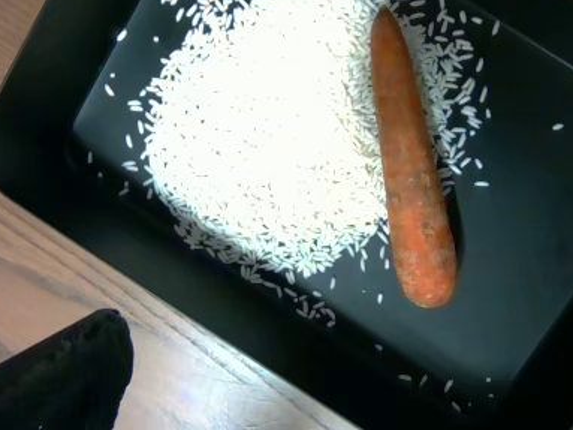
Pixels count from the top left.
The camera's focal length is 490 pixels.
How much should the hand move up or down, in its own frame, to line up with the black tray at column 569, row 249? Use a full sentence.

The up/down move of the end effector in its own frame that lines it up with the black tray at column 569, row 249 is 2.5 inches down.

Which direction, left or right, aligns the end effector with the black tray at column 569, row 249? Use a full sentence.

Relative to the gripper, the black tray at column 569, row 249 is on the right.

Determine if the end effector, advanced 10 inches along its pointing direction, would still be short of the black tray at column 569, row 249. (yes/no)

no

